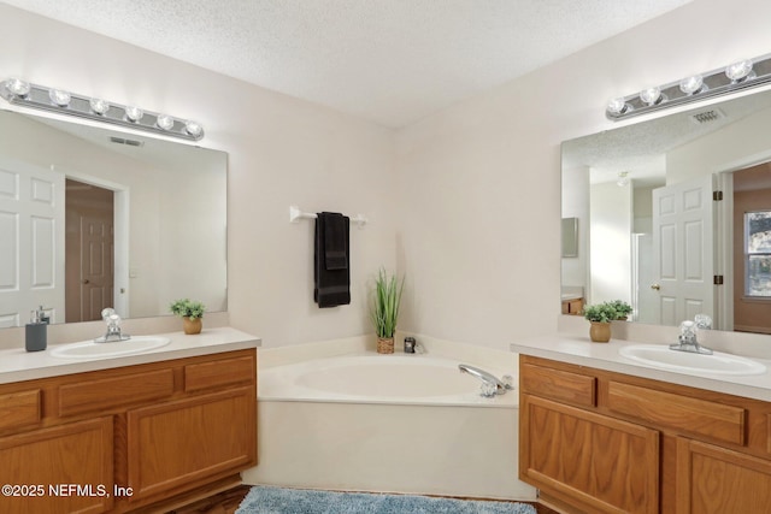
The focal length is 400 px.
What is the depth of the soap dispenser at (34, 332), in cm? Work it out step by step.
Edges: (40, 306), (40, 351)
Real size ≈ 20.7 cm
Size in pixels = 351 - 306 = 45 px
Distance = focal length × real size / size in pixels = 400 × 20.7 / 45 = 184.0 cm
